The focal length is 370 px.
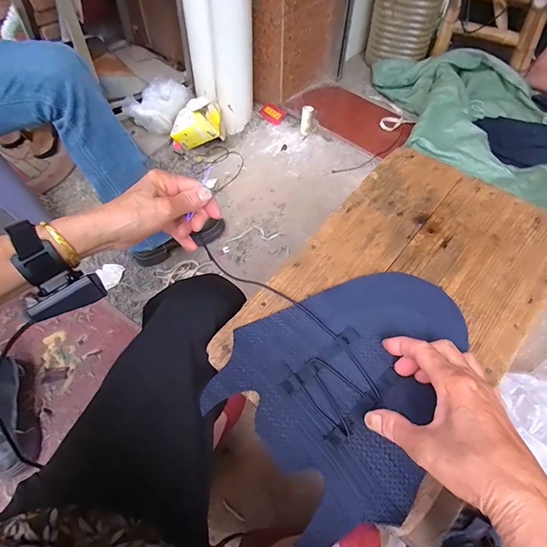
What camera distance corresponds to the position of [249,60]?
1.022m

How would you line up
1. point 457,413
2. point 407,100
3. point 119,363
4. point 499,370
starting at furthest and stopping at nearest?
1. point 407,100
2. point 119,363
3. point 499,370
4. point 457,413

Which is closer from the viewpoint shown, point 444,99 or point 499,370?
point 499,370

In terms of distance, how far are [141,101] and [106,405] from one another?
3.198ft

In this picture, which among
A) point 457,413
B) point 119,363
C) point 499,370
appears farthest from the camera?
point 119,363

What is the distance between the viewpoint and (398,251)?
1.361 ft

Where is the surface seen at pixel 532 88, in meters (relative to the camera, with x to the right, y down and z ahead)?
(0.828, -0.588, 1.149)

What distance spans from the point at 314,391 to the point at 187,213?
23.7 centimetres

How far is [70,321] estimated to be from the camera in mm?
889

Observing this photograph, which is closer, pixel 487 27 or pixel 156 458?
pixel 156 458

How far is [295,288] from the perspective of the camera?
1.333 ft

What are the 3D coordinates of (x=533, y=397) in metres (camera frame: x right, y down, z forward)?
(0.463, 0.219, 0.650)

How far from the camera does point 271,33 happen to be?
0.996m

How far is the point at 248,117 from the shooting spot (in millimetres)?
1139

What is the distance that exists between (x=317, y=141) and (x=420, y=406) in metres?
0.905

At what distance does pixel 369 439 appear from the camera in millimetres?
320

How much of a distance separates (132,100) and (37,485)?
3.426ft

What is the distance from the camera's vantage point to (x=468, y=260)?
0.398m

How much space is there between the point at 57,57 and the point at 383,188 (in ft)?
1.937

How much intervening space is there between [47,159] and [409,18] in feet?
3.905

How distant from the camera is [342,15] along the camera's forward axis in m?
1.097

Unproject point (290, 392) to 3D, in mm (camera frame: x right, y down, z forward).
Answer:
(16, 110, 346)

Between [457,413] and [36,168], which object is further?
[36,168]
